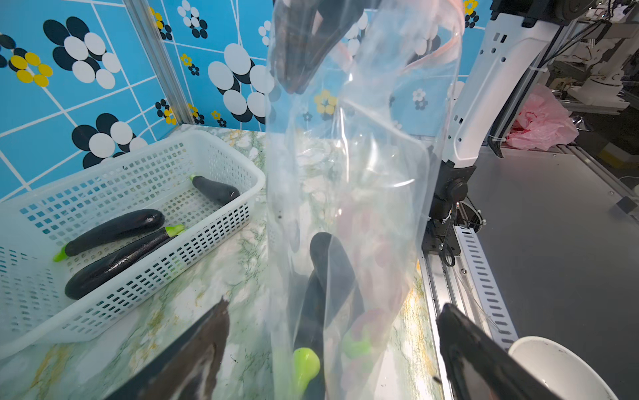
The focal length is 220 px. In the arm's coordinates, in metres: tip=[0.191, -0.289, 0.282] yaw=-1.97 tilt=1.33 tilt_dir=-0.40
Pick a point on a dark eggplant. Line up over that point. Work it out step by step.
Dark eggplant: at (218, 192)
Spot straight below the gripper: below the image
Offset right in the image ≈ -0.227 m
Offset up in the image ≈ 0.305 m
Image right, in the arm's axes = (cos(yaw), sin(yaw)) = (cos(-1.97), sin(-1.97)) = (-0.389, -0.921)
Image up, in the arm's axes = (-sin(yaw), cos(yaw)) = (0.921, -0.389)
Move = offset right * image right + offset up * image up = -0.227 * (-0.389, -0.921) + 0.305 * (0.921, -0.389) = (0.369, 0.090) m
Goal = tip + move = (0.191, -0.289) + (0.369, 0.090) = (0.560, -0.199) m
Distance to move = sqrt(0.369^2 + 0.090^2) = 0.380 m
Lined up before moving (within 0.02 m)? 0.380 >= 0.02, so no
